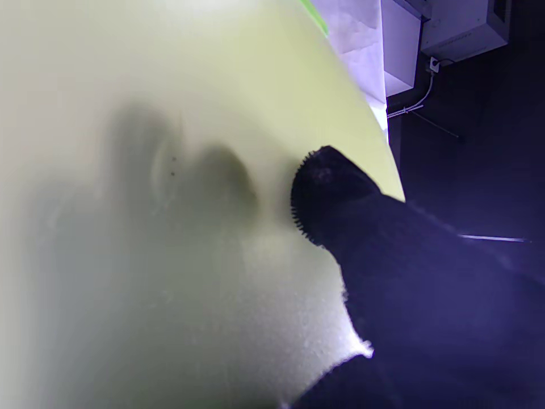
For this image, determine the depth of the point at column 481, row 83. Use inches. 93.2
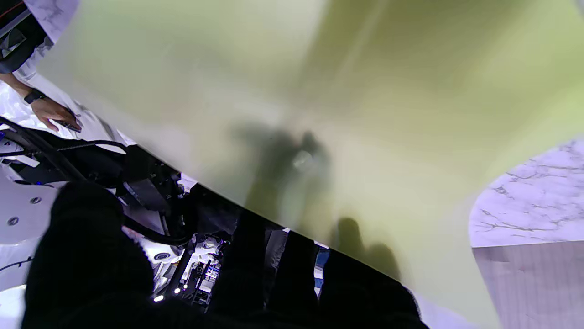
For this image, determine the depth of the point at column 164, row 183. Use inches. 7.4
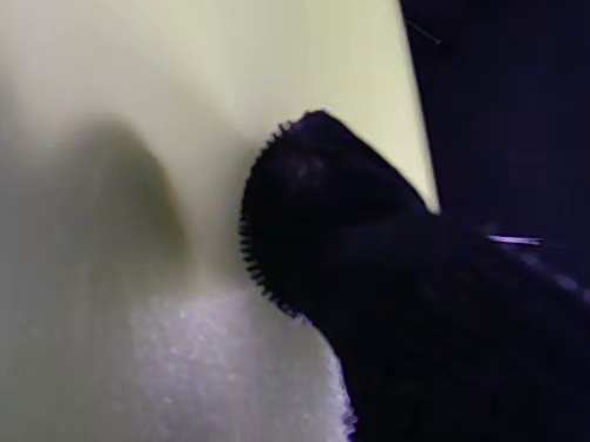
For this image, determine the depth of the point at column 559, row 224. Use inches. 89.4
